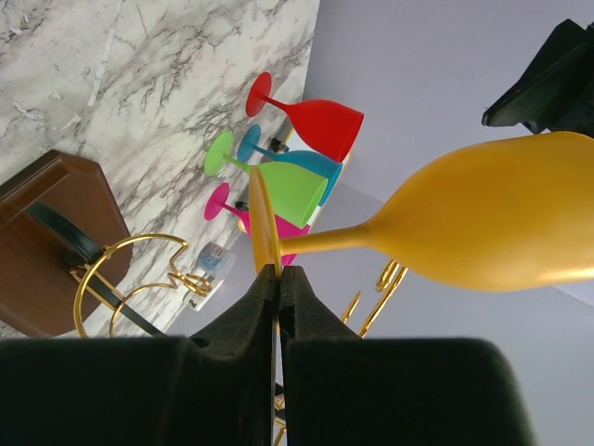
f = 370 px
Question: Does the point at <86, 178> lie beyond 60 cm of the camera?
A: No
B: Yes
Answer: A

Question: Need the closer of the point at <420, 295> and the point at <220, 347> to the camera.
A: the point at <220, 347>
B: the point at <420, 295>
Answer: A

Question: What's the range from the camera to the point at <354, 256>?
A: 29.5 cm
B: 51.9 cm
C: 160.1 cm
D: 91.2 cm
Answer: D

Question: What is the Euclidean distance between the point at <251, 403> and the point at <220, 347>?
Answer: 1.6 cm

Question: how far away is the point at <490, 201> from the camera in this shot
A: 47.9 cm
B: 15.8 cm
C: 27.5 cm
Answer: B

